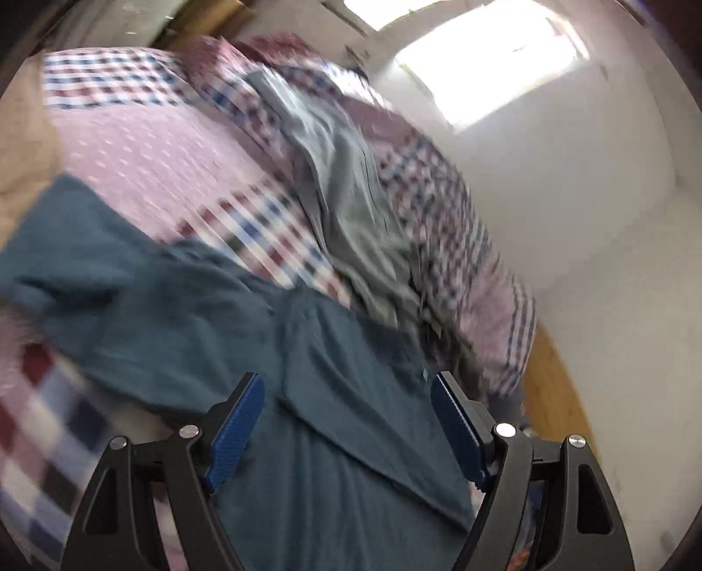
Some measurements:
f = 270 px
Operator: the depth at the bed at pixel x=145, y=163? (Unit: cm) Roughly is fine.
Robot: 21 cm
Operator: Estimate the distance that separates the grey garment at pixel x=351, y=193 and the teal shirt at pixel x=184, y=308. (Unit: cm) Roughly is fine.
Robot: 44 cm
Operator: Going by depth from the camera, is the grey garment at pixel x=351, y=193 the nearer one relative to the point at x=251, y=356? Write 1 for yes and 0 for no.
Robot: 0
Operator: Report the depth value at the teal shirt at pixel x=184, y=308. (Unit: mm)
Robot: 165 mm
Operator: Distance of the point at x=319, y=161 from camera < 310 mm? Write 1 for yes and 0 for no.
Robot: 0
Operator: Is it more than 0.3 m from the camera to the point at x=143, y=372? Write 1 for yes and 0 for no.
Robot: 0
